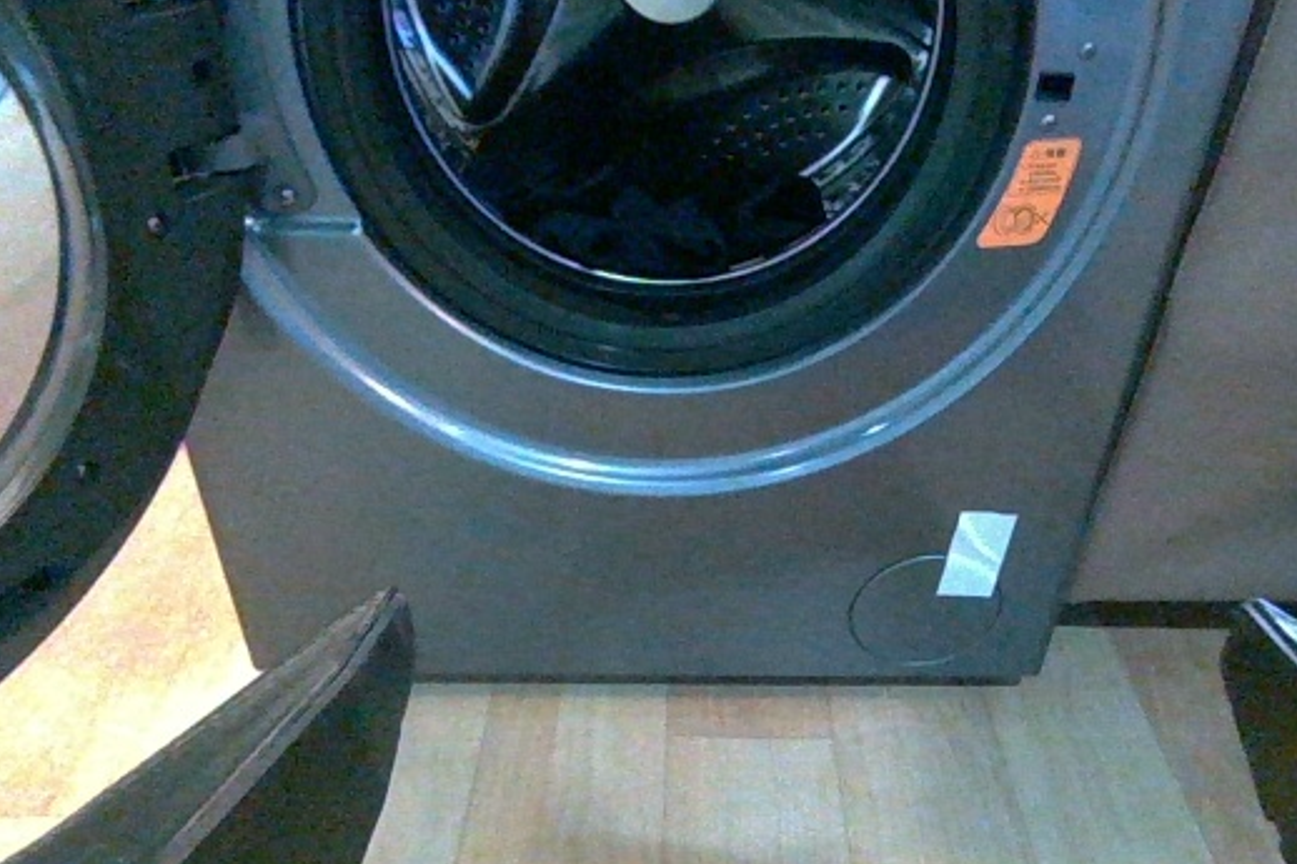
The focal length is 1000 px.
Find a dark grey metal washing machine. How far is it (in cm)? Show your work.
Position in the image: (537, 381)
Edge pixels: (246, 252), (1175, 252)
Span in the image = 1175 - 246 = 929 px
Real span ≈ 52.6 cm
Distance = focal length · real span / span in the image = 1000 · 52.6 / 929 = 56.6 cm
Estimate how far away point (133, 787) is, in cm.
7.2
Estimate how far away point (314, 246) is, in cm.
54.8
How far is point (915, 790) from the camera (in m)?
0.72
